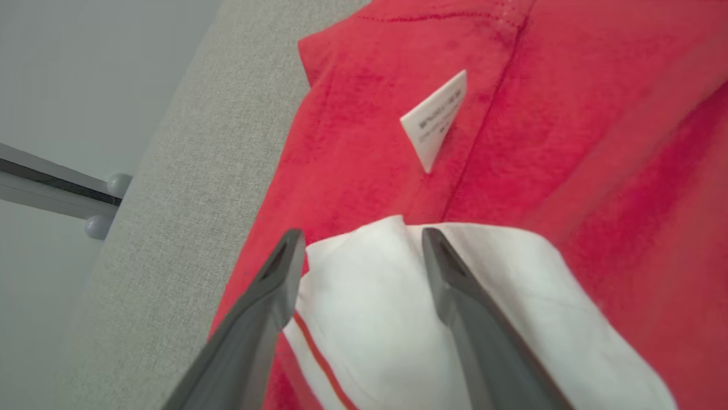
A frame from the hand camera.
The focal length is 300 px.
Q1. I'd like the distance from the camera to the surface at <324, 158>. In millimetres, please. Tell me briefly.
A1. It's about 149 millimeters away.

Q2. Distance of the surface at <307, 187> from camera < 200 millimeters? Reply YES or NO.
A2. YES

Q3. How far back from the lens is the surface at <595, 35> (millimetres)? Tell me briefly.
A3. It's roughly 121 millimeters from the lens.

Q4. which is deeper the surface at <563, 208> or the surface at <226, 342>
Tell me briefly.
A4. The surface at <563, 208>, it's more distant.

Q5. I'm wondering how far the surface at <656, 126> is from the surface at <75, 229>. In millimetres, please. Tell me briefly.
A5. roughly 663 millimeters

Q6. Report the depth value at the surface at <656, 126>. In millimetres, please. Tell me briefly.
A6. Looks like 103 millimeters.

